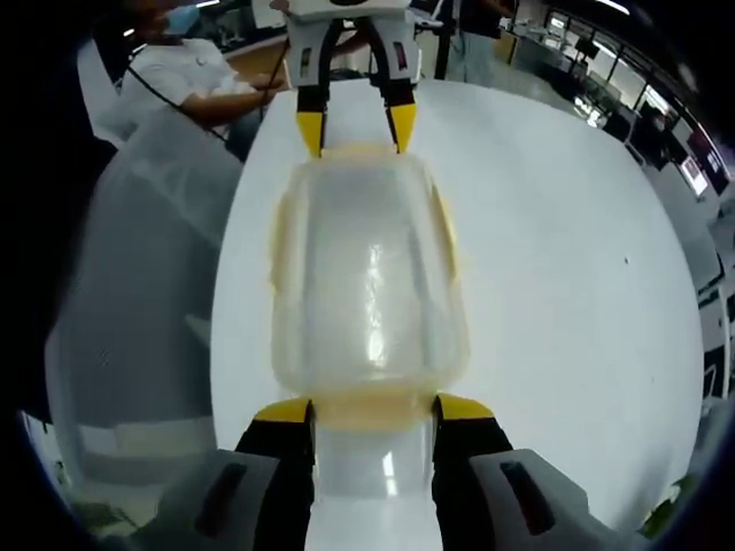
Question: Is the gap between the camera and the surface at (x=319, y=206) smaller than 30 cm? Return a boolean.
Answer: true

Question: Does the surface at (x=384, y=334) lie farther from the camera than the surface at (x=509, y=107)? Return a boolean.
Answer: false

Question: Let me know the depth of the surface at (x=385, y=223). Answer in cm.
Answer: 21.7 cm

Question: Estimate the camera's range to the surface at (x=574, y=303). Answer in cm.
Answer: 21.5 cm

Question: depth from camera for the surface at (x=346, y=488)
Answer in cm.
Answer: 15.8 cm

Question: what is distance of the surface at (x=521, y=435) to the camera
Answer in cm.
Answer: 16.8 cm

